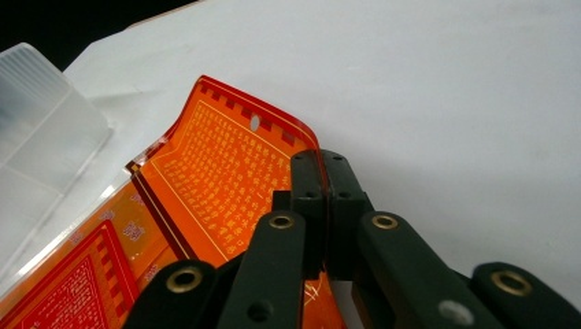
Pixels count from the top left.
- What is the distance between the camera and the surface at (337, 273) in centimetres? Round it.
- The surface at (337, 273) sits about 8 centimetres away.
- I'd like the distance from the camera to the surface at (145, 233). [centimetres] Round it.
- Estimated at 17 centimetres.
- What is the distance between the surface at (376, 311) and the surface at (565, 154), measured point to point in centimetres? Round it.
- 10 centimetres
